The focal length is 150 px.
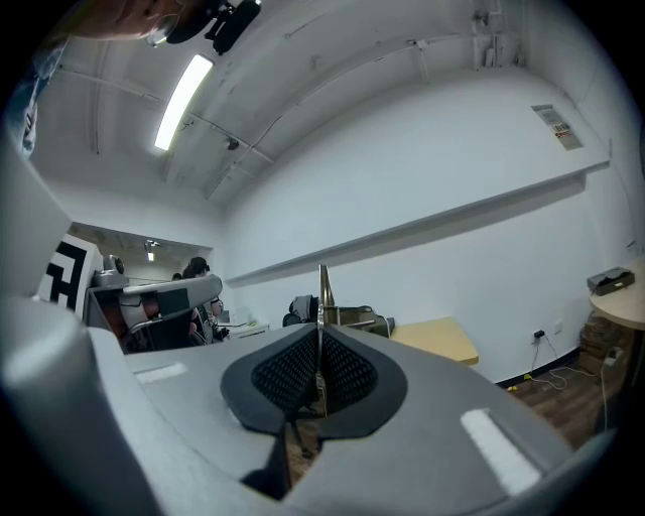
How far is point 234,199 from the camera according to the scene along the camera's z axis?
274.2 cm

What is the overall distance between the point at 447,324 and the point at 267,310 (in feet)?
6.587

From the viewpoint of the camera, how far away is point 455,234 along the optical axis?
934 millimetres

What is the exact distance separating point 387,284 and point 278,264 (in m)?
1.200

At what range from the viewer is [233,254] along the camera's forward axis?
2.416 meters

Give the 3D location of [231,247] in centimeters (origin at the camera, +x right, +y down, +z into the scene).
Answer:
(-164.3, -11.9, 249.6)

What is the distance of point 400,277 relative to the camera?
1133mm

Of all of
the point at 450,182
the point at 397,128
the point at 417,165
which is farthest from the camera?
the point at 397,128

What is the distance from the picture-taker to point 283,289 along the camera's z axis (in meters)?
1.834

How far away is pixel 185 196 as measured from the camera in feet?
7.590

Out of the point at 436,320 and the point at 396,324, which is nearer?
the point at 436,320

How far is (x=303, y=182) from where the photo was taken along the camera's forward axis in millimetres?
1649

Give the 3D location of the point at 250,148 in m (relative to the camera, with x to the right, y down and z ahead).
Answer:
(-1.005, -1.465, 1.753)

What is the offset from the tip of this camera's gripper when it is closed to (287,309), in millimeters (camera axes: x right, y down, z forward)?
(-417, 621, 1646)

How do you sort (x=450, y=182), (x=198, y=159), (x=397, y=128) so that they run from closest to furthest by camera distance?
(x=450, y=182) < (x=397, y=128) < (x=198, y=159)

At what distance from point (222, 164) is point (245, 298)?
2368mm

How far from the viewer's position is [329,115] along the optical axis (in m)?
1.532

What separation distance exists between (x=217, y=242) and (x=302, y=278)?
225.2cm

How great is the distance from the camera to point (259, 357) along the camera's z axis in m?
0.061

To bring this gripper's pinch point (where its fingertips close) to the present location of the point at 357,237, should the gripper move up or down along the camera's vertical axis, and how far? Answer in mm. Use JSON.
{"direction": "up", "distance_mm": 189}

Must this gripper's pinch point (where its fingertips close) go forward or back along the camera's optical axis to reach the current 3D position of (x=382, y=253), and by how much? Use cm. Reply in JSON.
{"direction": "forward", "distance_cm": 113.2}

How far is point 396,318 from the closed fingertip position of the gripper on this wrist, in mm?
1250

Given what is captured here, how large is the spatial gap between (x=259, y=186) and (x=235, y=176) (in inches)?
25.70

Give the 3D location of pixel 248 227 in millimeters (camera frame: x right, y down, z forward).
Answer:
(-1157, -417, 2213)

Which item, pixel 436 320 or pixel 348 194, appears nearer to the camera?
pixel 436 320

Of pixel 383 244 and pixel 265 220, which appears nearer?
pixel 383 244

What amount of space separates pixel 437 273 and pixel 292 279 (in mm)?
1459
